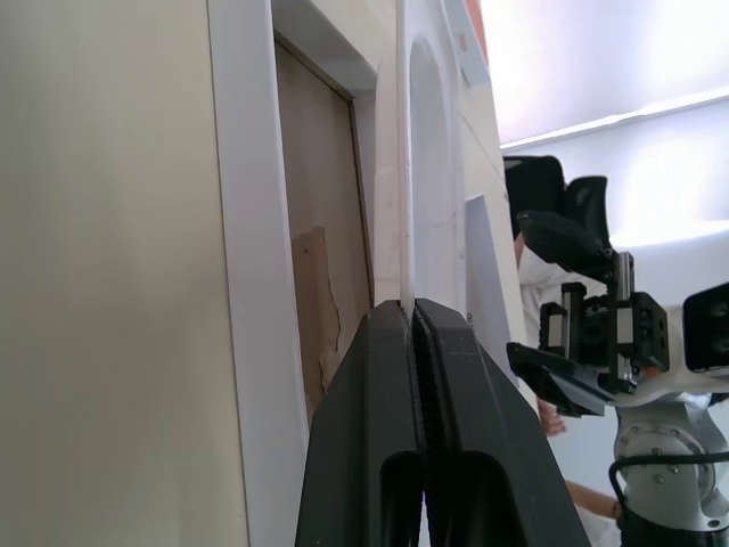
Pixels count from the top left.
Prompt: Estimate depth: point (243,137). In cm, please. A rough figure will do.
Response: 13

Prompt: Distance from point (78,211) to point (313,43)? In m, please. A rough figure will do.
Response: 0.13

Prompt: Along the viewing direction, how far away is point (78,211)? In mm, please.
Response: 93

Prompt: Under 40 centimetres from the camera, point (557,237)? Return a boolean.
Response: true

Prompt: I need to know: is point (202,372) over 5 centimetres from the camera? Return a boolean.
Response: true

